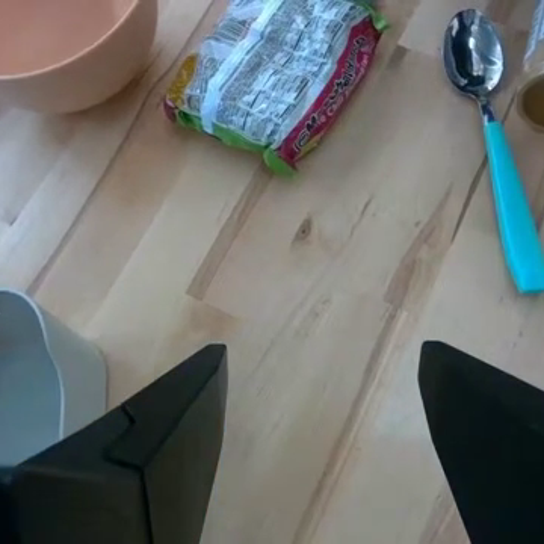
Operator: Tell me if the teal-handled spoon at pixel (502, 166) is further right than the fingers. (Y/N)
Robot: Y
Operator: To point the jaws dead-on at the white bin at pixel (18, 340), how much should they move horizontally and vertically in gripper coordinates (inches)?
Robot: Shift 6 in left and 3 in down.
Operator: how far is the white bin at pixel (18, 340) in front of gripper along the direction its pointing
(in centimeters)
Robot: 16 cm from the fingertips.
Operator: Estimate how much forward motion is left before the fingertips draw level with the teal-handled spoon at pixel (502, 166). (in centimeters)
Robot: Around 20 cm to go.
